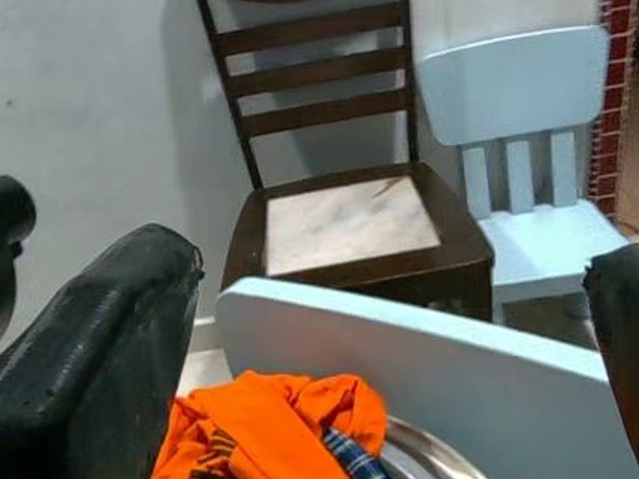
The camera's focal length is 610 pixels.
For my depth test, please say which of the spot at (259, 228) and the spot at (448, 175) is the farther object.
the spot at (448, 175)
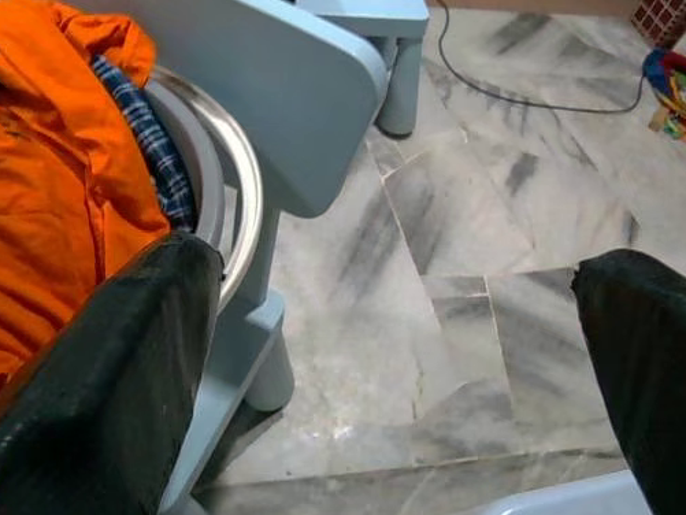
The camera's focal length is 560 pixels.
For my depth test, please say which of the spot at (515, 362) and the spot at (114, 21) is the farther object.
the spot at (515, 362)
